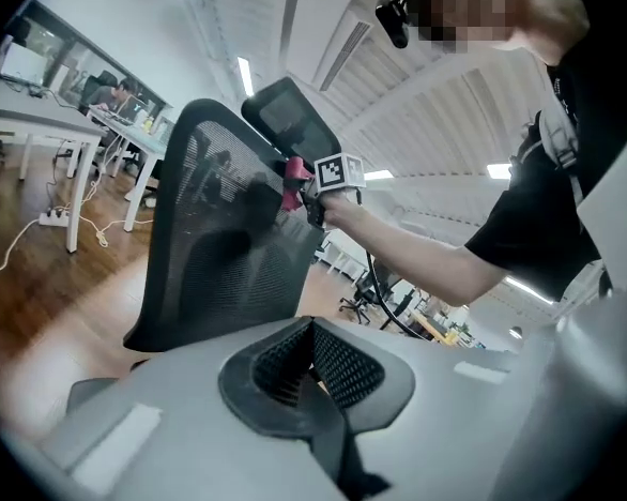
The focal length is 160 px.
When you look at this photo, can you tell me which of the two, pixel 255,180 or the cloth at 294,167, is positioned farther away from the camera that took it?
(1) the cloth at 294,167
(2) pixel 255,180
(1) the cloth at 294,167
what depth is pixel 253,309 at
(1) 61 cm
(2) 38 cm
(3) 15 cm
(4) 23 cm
(2) 38 cm
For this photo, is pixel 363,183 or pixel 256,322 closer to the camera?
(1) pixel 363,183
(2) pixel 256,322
(1) pixel 363,183
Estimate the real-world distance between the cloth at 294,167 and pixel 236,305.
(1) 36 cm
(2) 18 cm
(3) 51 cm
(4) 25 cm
(1) 36 cm
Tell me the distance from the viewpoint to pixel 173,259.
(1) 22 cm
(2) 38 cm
(1) 22 cm
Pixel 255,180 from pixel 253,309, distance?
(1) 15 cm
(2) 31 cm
(2) 31 cm
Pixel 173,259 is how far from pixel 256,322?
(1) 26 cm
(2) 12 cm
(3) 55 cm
(1) 26 cm
